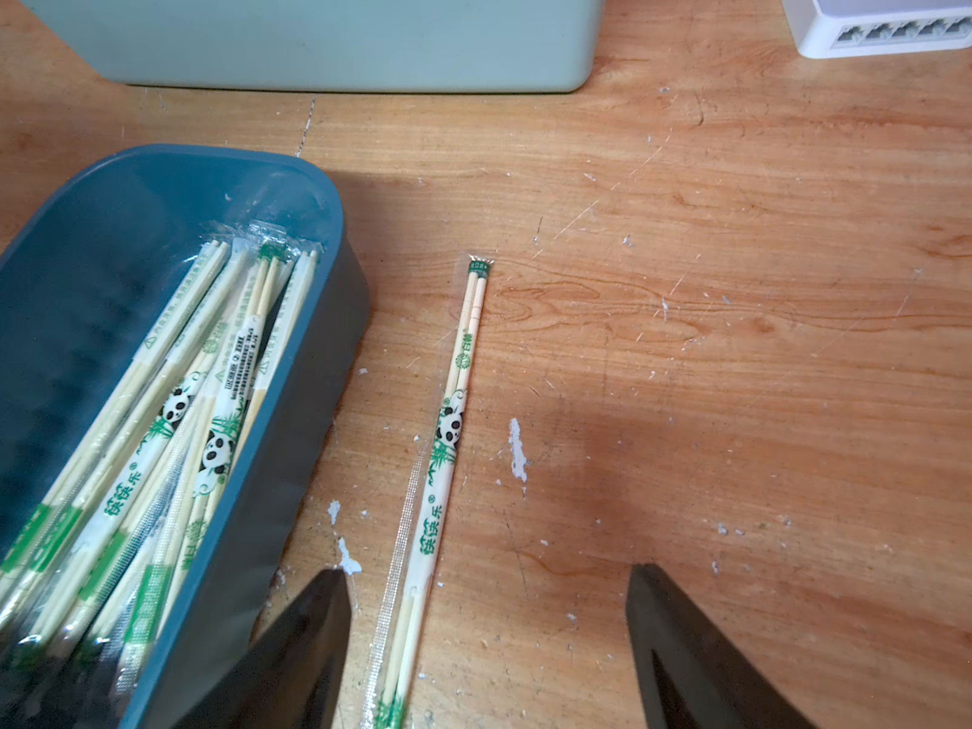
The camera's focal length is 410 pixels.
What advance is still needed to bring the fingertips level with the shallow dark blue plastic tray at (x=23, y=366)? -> approx. 11.5 cm
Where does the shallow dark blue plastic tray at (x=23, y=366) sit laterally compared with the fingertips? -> 23.3 cm to the left
